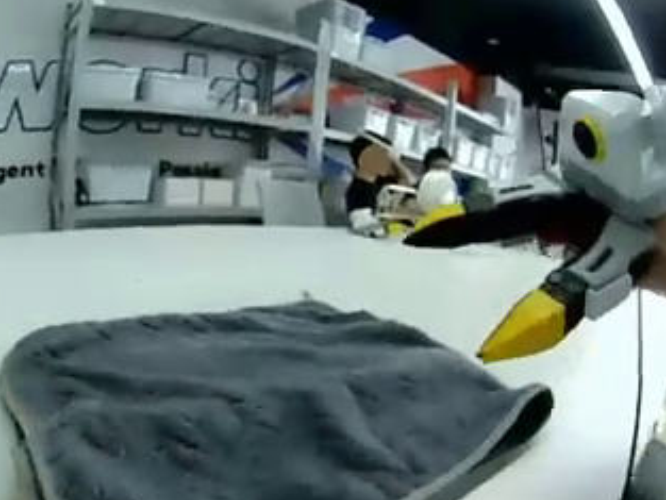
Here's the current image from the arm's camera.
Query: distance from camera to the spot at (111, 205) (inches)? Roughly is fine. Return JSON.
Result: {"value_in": 89}
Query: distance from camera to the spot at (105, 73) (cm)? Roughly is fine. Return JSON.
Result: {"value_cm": 216}
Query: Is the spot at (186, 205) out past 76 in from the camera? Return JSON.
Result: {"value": true}
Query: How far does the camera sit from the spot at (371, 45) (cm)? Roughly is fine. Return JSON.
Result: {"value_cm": 321}
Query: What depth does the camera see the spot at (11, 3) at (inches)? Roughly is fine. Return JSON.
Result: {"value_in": 75}
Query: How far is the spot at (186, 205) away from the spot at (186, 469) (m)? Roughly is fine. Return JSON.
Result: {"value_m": 2.53}
